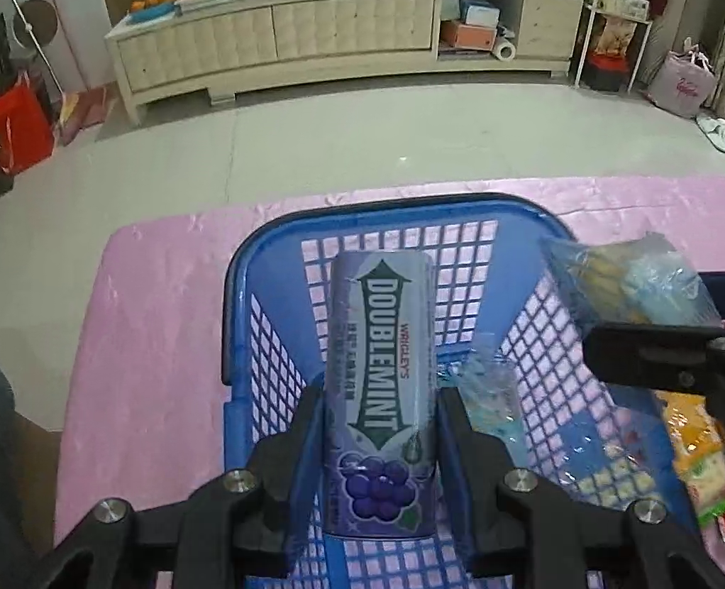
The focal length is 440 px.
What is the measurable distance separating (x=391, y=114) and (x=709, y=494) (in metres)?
1.31

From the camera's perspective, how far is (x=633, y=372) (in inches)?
4.09

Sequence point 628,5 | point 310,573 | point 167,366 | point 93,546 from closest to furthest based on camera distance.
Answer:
point 93,546
point 310,573
point 167,366
point 628,5

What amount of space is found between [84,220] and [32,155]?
0.60 meters

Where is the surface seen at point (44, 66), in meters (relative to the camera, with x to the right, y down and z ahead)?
(-1.311, -0.914, 1.236)

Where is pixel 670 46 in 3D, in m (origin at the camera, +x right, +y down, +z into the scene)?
(1.286, -1.038, 1.263)

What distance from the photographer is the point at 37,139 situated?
1.25 metres

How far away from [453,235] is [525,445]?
0.12 m

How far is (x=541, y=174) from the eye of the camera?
112.5 centimetres

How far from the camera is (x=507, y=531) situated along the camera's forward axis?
67mm

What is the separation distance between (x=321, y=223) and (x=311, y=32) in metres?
1.30

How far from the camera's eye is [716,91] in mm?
1354

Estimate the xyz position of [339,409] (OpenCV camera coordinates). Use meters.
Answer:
(-0.006, 0.029, 0.106)

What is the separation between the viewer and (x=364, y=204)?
0.23 metres

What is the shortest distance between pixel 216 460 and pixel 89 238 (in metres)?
1.04

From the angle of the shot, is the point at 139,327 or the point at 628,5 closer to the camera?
the point at 139,327

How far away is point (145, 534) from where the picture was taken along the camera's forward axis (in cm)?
6.6

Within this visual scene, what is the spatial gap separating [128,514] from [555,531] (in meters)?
0.08

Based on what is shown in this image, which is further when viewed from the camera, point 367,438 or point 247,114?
point 247,114

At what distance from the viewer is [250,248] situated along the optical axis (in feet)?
0.69

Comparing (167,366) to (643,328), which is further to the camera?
(167,366)

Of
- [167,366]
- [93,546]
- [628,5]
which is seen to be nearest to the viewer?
[93,546]

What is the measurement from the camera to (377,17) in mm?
1223
